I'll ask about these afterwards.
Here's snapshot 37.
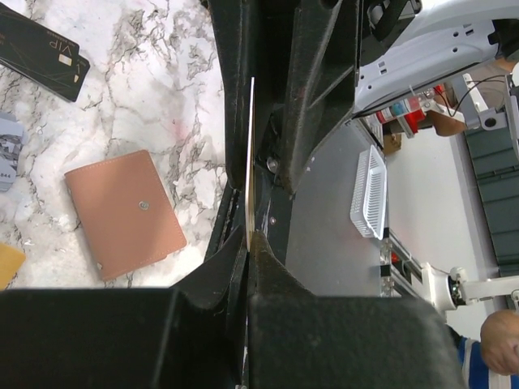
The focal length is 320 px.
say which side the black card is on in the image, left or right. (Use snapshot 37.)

left

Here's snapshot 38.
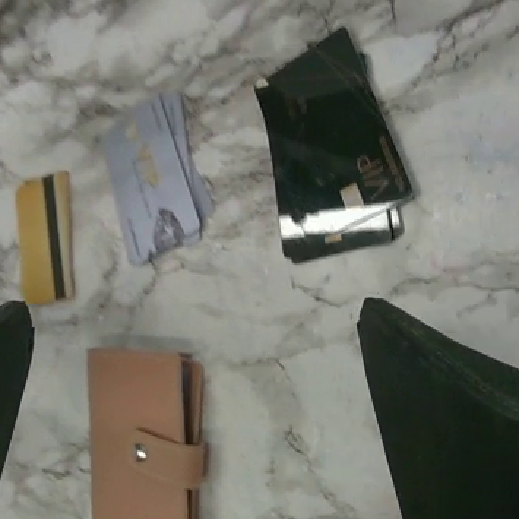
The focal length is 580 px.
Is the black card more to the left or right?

right

